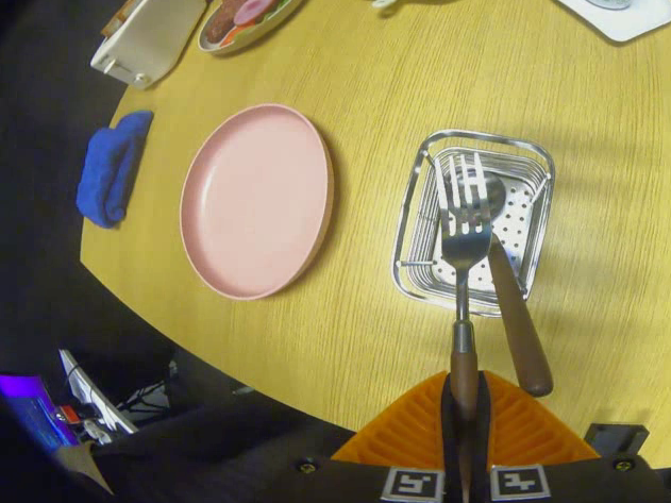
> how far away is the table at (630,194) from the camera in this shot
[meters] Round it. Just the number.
0.19
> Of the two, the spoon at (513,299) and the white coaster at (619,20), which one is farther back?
white coaster
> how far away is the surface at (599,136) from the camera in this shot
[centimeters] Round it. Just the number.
21
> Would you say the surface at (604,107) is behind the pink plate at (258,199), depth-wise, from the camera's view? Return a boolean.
False
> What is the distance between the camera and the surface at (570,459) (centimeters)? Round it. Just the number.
6
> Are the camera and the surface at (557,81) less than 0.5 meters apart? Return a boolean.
True
